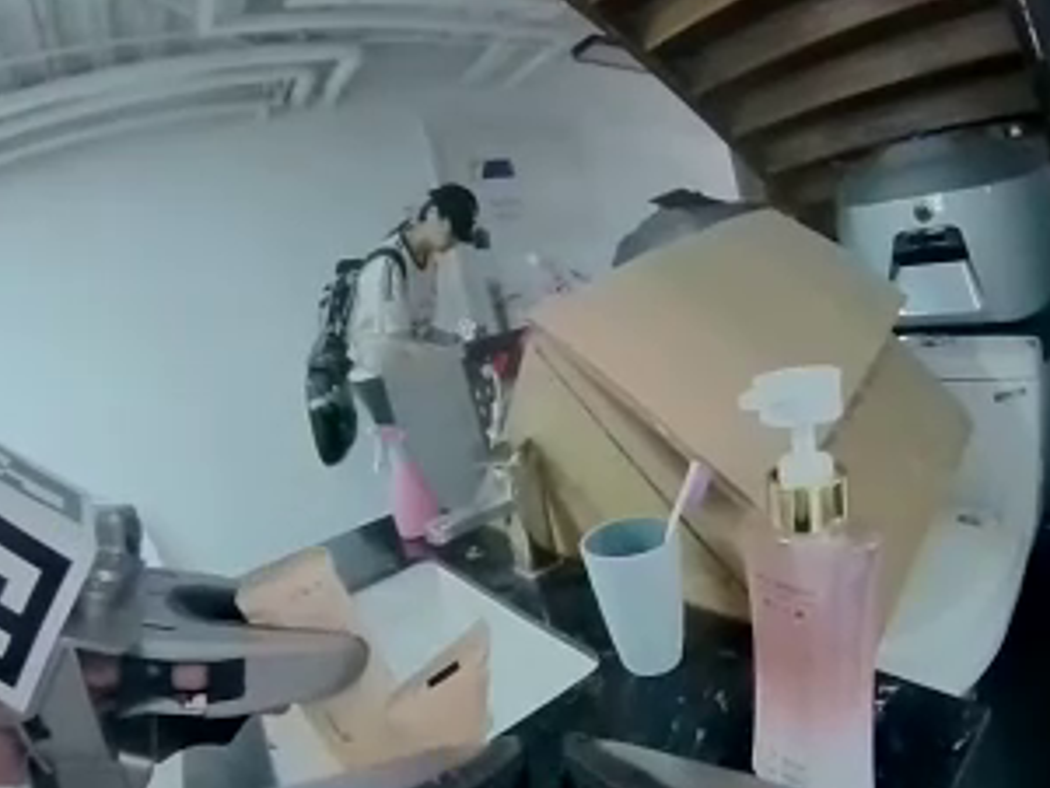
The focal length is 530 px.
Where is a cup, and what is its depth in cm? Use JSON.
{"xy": [631, 565], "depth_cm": 39.9}
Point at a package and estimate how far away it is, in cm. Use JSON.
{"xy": [638, 372], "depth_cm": 43.4}
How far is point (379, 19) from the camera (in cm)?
182.6
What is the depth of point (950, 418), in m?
0.668
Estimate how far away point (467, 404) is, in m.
1.063
